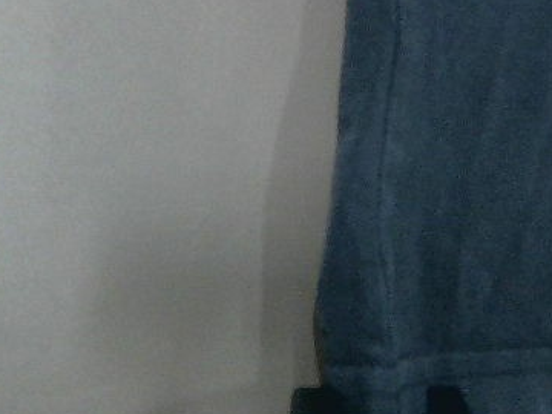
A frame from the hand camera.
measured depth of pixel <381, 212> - 17.3 centimetres
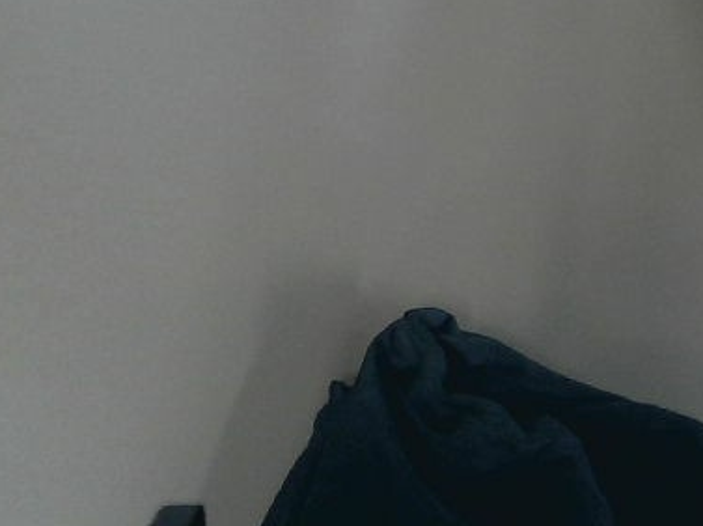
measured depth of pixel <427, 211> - 34.0 centimetres
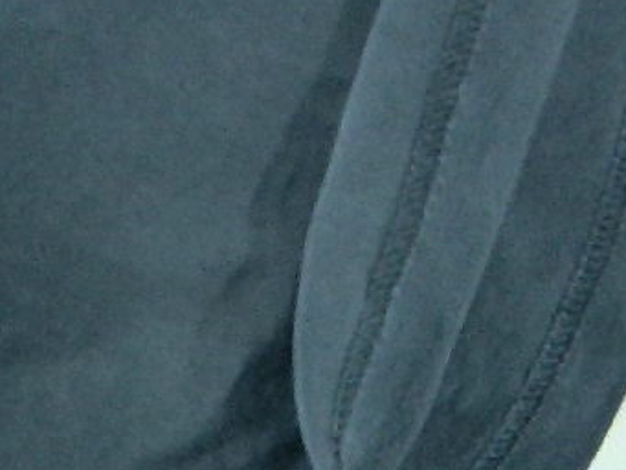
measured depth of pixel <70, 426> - 15.4 centimetres
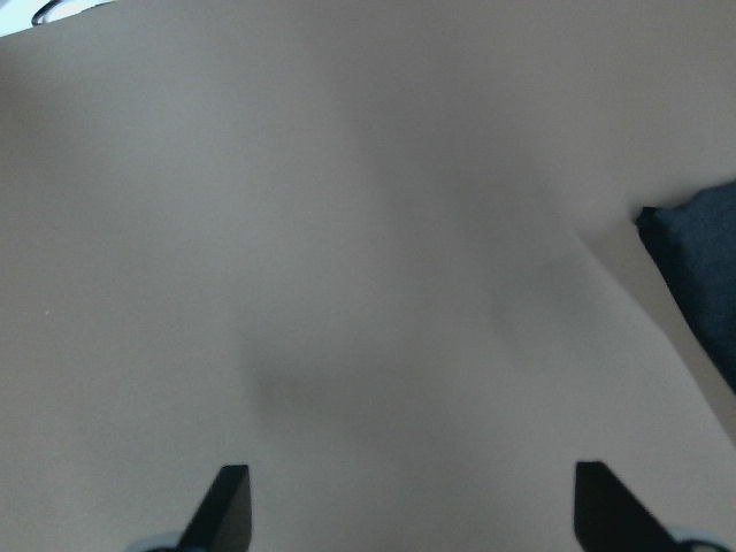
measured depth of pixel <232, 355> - 24.0 centimetres
